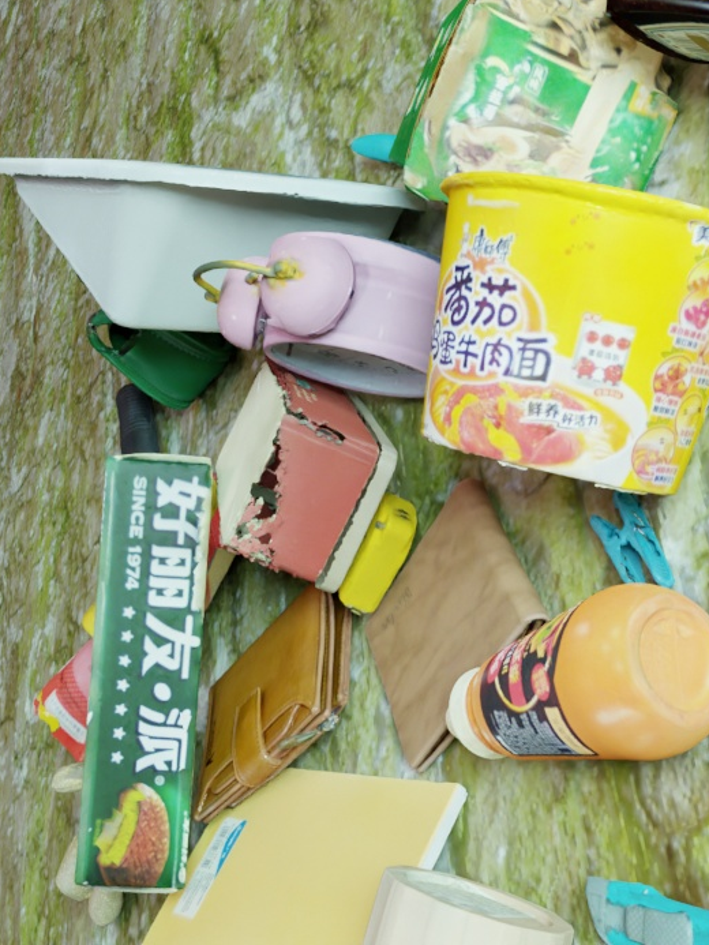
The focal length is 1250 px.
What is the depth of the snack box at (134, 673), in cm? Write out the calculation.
Opposite edges: (162, 454), (129, 891)
Physical size ~ 25.6 cm
Apparent size = sqrt((162 - 129)**2 + (891 - 454)**2) = 438 px
Depth = focal length * physical size / apparent size = 1250 * 25.6 / 438 = 73.1 cm
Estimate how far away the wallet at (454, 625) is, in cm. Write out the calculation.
Opposite edges: (473, 479), (416, 770)
Physical size ~ 14.8 cm
Apparent size = sqrt((473 - 416)**2 + (770 - 479)**2) = 297 px
Depth = focal length * physical size / apparent size = 1250 * 14.8 / 297 = 62.3 cm
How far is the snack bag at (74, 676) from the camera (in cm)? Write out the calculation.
Opposite edges: (219, 512), (47, 726)
Physical size ~ 19.4 cm
Apparent size = sqrt((219 - 47)**2 + (726 - 512)**2) = 275 px
Depth = focal length * physical size / apparent size = 1250 * 19.4 / 275 = 88.2 cm
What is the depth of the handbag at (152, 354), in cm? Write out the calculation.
Opposite edges: (85, 327), (234, 355)
Physical size ~ 11.6 cm
Apparent size = sqrt((234 - 85)**2 + (355 - 327)**2) = 152 px
Depth = focal length * physical size / apparent size = 1250 * 11.6 / 152 = 95.4 cm
